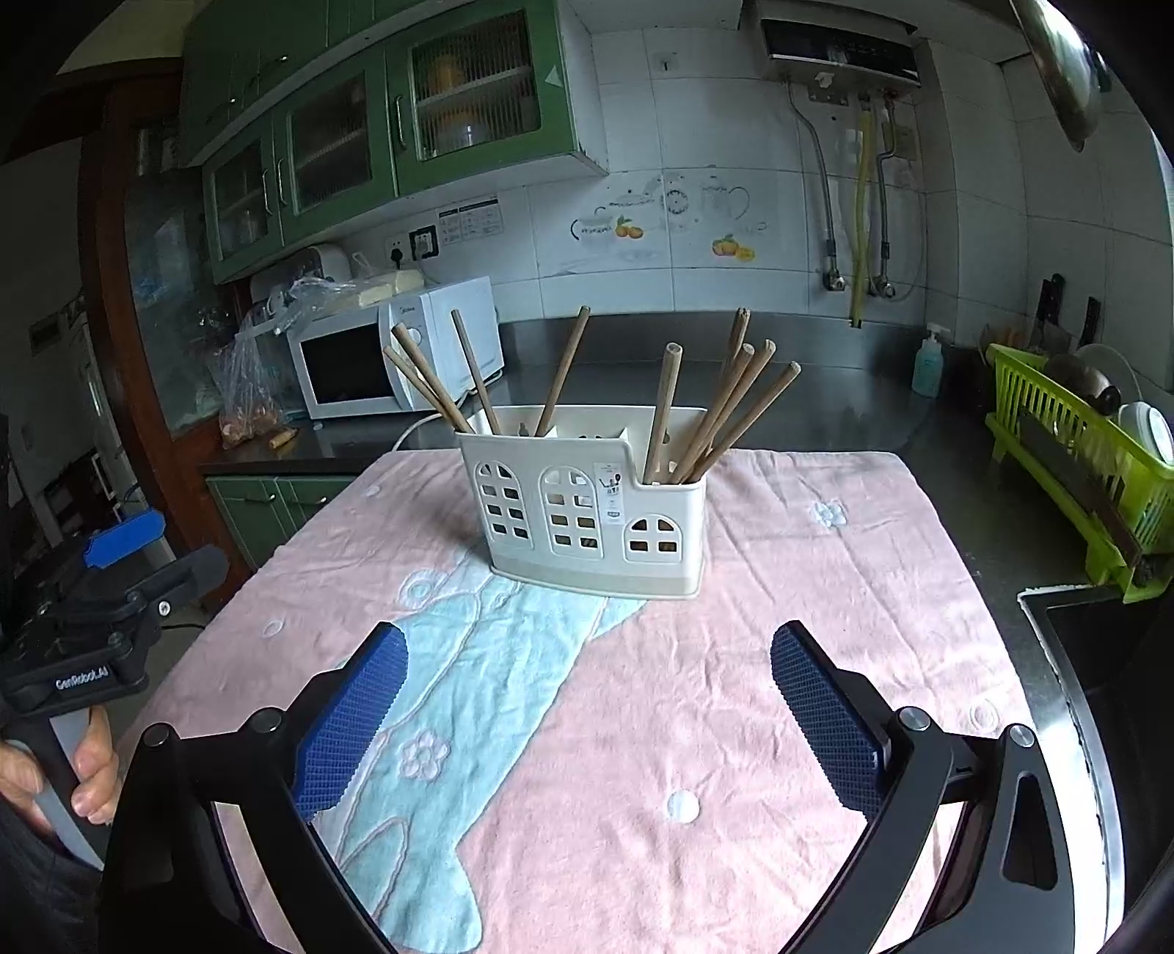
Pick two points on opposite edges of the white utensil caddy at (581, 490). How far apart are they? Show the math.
Physical size ≈ 15.6 cm
Edge pixels: (581, 406), (581, 591)
Apparent size = 591 - 406 = 185 px
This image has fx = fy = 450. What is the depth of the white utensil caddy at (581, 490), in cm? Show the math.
Distance = focal length × physical size / apparent size = 450 × 15.6 / 185 = 37.9 cm
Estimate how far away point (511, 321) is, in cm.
110.0
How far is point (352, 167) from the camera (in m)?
0.67
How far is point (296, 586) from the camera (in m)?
0.42
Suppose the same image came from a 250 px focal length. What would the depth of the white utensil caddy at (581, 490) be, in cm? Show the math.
Distance = focal length × physical size / apparent size = 250 × 15.6 / 185 = 21.1 cm
